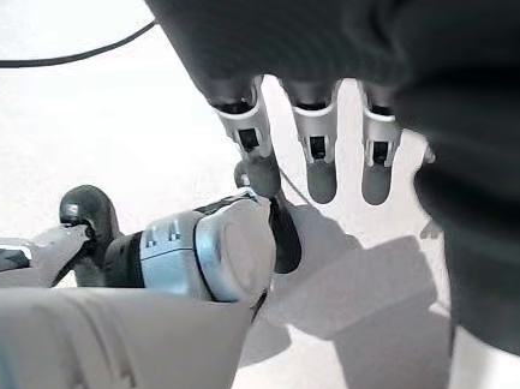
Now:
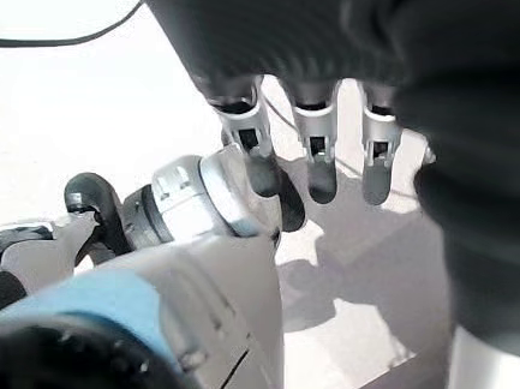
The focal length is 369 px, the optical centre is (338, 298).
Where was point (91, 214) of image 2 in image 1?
[83, 228]
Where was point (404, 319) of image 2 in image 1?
[387, 376]
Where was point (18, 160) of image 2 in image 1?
[16, 160]
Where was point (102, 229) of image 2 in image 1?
[93, 244]
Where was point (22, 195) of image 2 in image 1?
[13, 195]
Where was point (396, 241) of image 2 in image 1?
[390, 297]
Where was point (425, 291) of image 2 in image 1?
[412, 350]
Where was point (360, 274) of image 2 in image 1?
[349, 323]
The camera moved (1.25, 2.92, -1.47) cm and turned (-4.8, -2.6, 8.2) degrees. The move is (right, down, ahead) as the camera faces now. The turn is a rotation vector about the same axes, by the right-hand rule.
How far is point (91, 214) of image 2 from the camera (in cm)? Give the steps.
In image 1: (83, 228)
Lens distortion: too large to triangulate
Depth by eye ≈ 56.1 cm
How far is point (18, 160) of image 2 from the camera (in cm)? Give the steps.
In image 1: (16, 160)
Lens distortion: too large to triangulate
Depth by eye ≈ 59.7 cm
